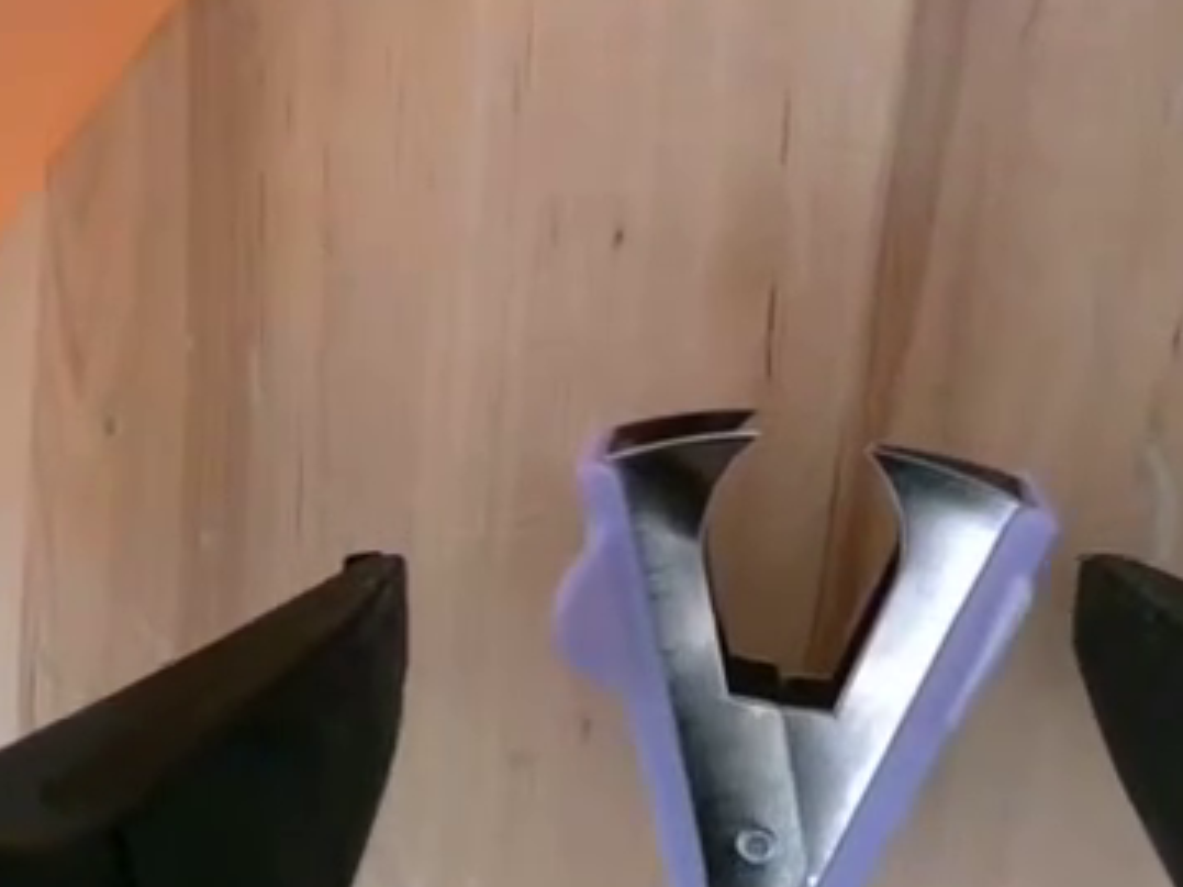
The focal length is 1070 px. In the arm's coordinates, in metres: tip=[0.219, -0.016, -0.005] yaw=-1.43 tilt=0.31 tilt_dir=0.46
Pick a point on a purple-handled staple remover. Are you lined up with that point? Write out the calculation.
Purple-handled staple remover: pixel (785, 760)
Going straight down, the gripper lands at: (757, 612)
Gap right in the image ≈ 0.003 m
Gap up in the image ≈ -0.009 m
Image right, in the arm's axes = (cos(yaw), sin(yaw)) = (cos(-1.43), sin(-1.43)) = (0.140, -0.990)
Image up, in the arm's axes = (-sin(yaw), cos(yaw)) = (0.990, 0.140)
Move = gap right × image right + gap up × image up = 0.003 × (0.140, -0.990) + (-0.009) × (0.990, 0.140) = (-0.008, -0.004) m
New position = tip + move = (0.219, -0.016) + (-0.008, -0.004) = (0.211, -0.020) m
Distance to move = √((-0.008)² + (-0.004)²) = 0.009 m
Lined up (within 0.02 m)? 0.009 < 0.02, so yes
